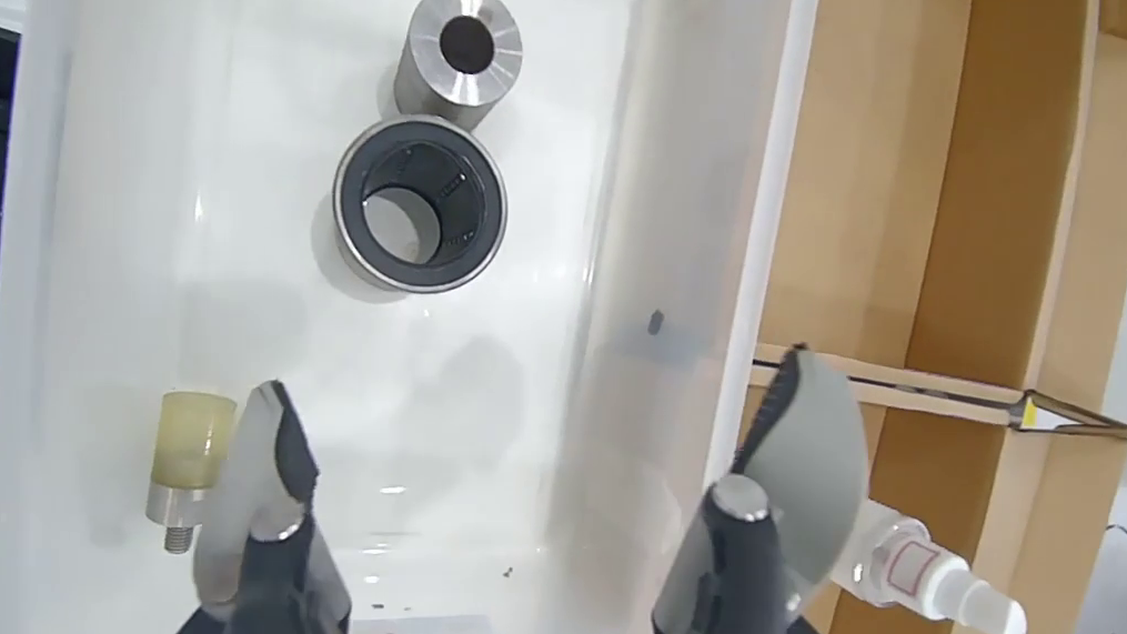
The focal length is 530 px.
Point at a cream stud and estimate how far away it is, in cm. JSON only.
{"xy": [191, 458], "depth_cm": 19.5}
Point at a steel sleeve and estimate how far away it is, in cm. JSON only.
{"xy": [458, 51], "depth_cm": 17.1}
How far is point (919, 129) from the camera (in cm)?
30.3
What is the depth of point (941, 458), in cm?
29.8
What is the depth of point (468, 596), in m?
0.233
